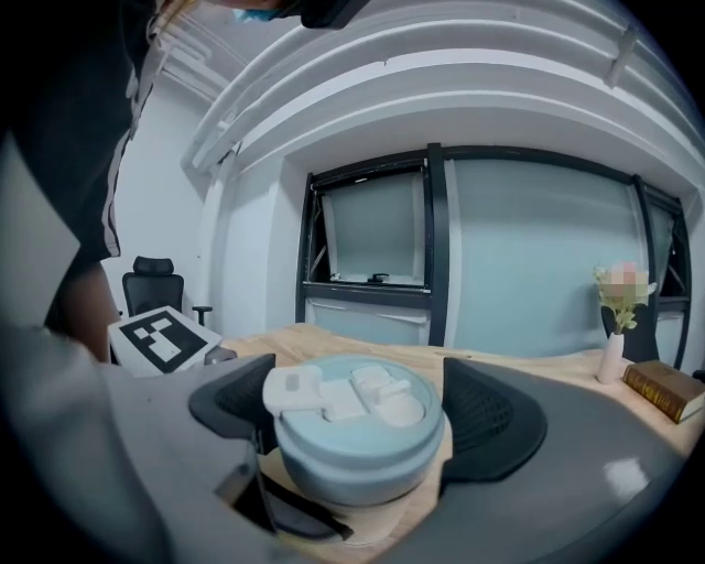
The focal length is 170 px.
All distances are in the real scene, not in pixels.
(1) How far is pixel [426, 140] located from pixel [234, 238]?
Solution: about 161.4 cm
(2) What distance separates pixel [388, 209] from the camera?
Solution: about 112.7 cm
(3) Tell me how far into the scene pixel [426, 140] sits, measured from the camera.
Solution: about 77.5 cm
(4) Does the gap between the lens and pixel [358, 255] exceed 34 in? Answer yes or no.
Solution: yes
